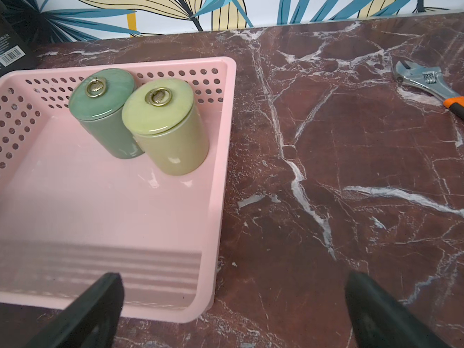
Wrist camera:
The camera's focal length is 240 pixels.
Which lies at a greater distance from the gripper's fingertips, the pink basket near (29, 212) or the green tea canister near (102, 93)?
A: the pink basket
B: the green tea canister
A: the pink basket
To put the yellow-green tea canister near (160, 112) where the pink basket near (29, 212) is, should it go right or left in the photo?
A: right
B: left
B: left
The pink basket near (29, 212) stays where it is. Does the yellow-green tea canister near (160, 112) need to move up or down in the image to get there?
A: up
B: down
B: down
